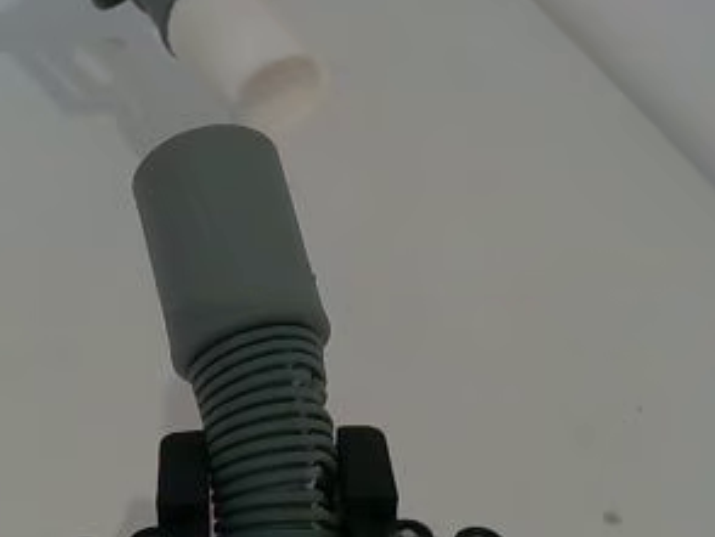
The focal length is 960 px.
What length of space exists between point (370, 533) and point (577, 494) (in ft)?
0.533

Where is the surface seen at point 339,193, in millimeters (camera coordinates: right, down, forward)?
(-8, -27, 354)

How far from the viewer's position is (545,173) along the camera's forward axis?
0.389m

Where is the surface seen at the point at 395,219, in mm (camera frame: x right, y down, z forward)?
(13, -17, 352)

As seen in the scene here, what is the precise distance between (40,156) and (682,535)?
0.788 feet

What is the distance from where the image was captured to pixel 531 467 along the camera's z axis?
29.7 centimetres

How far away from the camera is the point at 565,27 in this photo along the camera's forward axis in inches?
17.93

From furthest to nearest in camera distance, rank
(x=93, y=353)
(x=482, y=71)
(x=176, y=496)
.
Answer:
(x=482, y=71), (x=93, y=353), (x=176, y=496)

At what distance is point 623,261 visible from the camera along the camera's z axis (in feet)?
1.207

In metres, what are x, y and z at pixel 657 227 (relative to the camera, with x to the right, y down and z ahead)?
(0.114, -0.015, 0.386)

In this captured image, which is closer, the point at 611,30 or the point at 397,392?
the point at 397,392

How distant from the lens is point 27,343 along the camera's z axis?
27.8cm

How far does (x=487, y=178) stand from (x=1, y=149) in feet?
0.591

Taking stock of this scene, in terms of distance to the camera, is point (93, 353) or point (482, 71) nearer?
point (93, 353)

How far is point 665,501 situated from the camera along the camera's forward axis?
0.991 feet

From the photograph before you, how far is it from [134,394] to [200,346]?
0.128 m

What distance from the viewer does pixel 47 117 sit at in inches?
13.13

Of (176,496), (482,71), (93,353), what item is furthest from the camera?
(482,71)

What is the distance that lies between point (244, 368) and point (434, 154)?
238 mm

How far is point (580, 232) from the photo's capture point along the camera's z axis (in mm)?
373

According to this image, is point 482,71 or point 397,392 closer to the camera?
point 397,392

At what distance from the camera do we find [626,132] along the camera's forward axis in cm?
41.9

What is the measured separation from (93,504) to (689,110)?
304 millimetres
